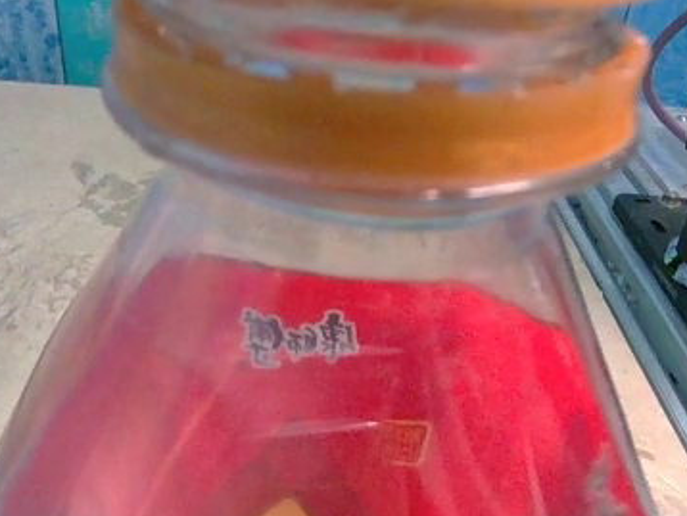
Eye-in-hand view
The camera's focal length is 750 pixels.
The range from the camera to pixel [655, 302] is 0.411 m.
Out of pixel [22, 238] and pixel [684, 87], closest to the camera is pixel [22, 238].
Pixel [626, 361] sits 0.364 m from the camera.
